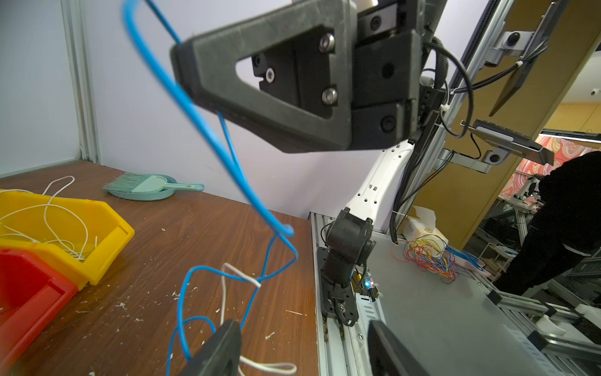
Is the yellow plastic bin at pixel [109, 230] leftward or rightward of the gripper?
Left, as far as I can tell.
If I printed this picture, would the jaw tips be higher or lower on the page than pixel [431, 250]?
The jaw tips are lower in the picture.
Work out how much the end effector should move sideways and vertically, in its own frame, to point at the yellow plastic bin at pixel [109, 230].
You'd move 33.0 centimetres to the left and 11.2 centimetres down.
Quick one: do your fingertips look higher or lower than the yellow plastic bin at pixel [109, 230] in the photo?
The fingertips are lower in the photo.
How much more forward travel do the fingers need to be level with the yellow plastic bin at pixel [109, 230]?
Approx. 24.3 centimetres.
